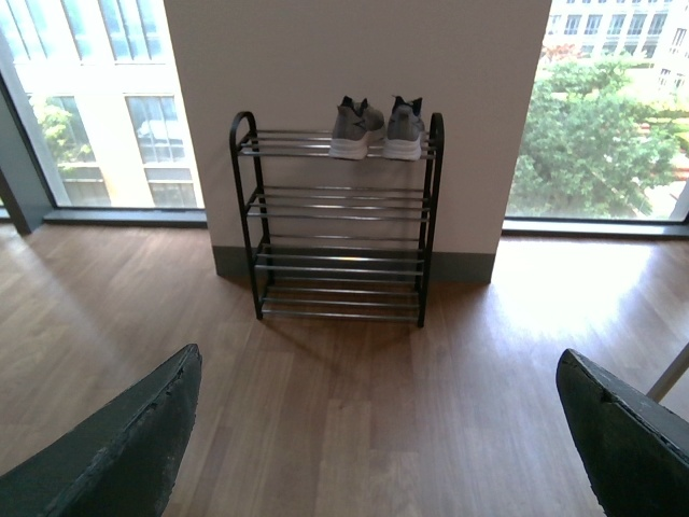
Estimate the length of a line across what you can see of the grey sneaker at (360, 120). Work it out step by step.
Real size ≈ 13.7 cm
Opposite edges: (353, 159), (365, 99)
Size in the image = sqrt((365 - 353)^2 + (159 - 99)^2) = 61 px
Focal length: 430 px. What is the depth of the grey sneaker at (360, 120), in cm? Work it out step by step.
Depth = focal length * real size / size in the image = 430 * 13.7 / 61 = 96.6 cm
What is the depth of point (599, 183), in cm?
158.5
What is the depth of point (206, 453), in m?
0.877
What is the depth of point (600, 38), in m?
1.327
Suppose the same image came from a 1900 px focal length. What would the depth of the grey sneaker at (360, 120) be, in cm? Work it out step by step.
Depth = focal length * real size / size in the image = 1900 * 13.7 / 61 = 426.7 cm
